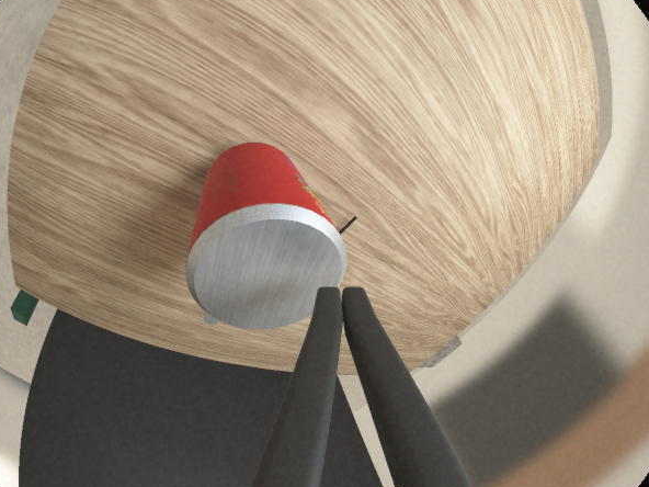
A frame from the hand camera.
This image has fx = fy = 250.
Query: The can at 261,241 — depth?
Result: 9.1 centimeters
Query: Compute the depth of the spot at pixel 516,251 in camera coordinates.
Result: 42.8 centimeters
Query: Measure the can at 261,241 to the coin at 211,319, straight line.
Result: 21.7 centimeters
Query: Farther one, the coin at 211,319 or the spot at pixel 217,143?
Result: The coin at 211,319
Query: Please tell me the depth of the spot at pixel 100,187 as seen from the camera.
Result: 13.9 centimeters
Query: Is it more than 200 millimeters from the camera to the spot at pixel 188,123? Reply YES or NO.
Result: NO
